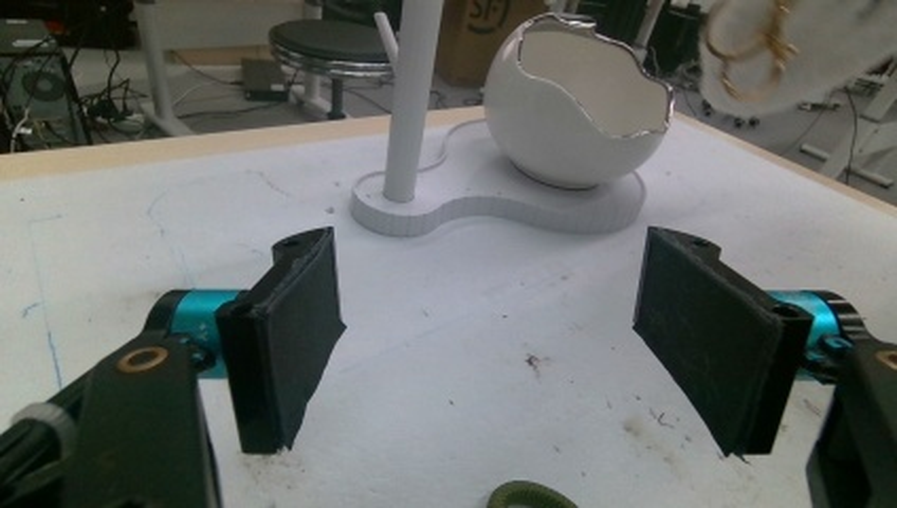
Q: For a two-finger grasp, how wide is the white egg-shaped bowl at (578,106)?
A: 124 mm
